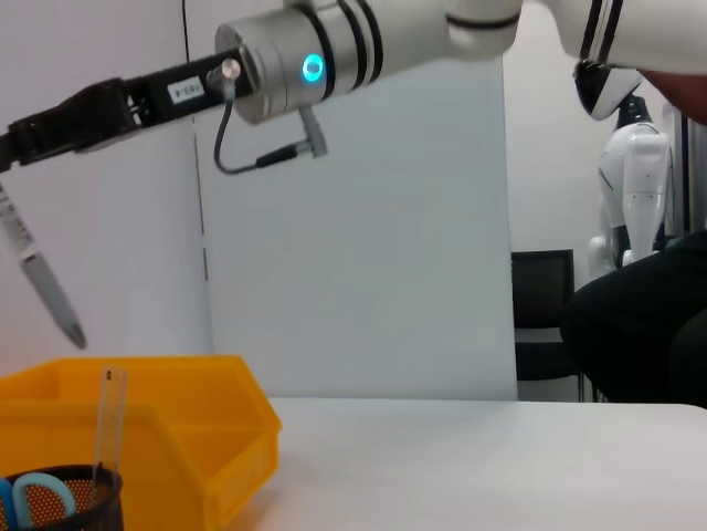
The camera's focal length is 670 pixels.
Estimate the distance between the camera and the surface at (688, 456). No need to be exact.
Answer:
60 cm
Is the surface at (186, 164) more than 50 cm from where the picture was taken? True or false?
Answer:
true
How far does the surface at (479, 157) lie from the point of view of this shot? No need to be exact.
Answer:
80 cm
